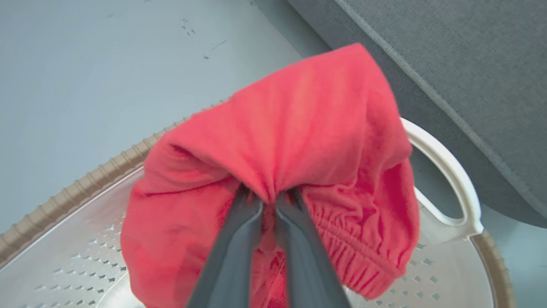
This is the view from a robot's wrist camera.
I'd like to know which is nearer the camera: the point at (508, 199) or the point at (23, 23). The point at (508, 199) is in front.
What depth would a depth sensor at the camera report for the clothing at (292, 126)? Depth: 9.4 cm.
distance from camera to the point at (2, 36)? Estimated at 32.1 cm.
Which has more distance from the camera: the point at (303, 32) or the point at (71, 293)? The point at (303, 32) is deeper.
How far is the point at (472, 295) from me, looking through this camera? It's roughly 18.0 cm from the lens.
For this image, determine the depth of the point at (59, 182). Approximately 26.9 cm.
